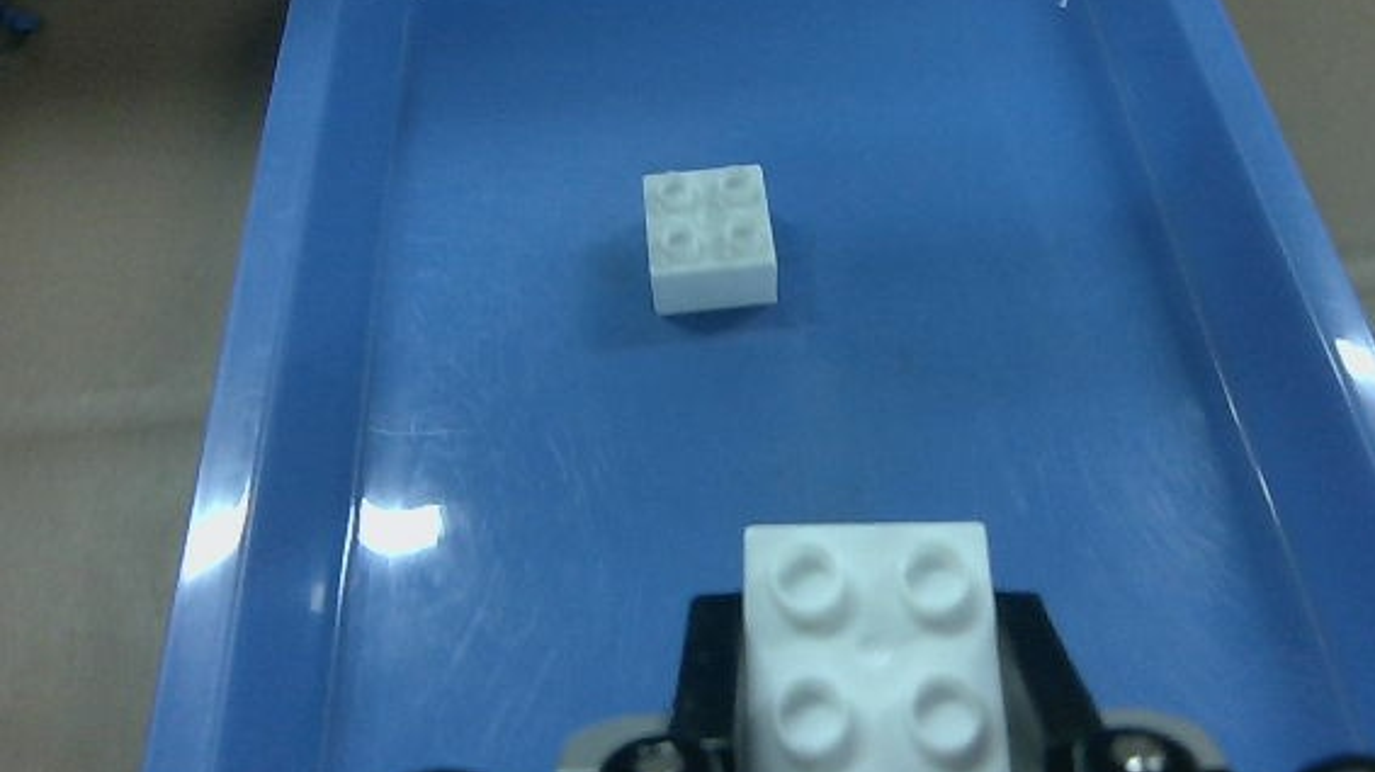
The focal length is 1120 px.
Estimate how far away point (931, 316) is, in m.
0.299
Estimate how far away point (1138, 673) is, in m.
0.247
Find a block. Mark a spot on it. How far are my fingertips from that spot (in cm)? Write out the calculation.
Where the fingertips would meet: pixel (867, 671), depth ≈ 16.0 cm
Block: pixel (870, 627), depth ≈ 14.0 cm
Ahead = object depth − fingertip depth = 14.0 − 16.0 = -2.0 cm
Right of the fingertips ≈ -0.1 cm
Down from the fingertips ≈ -1.3 cm
Distance = √(ahead² + right² + down²) = √((-2.0)² + (-0.1)² + (-1.3)²) = 2.4 cm
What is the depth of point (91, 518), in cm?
26.3
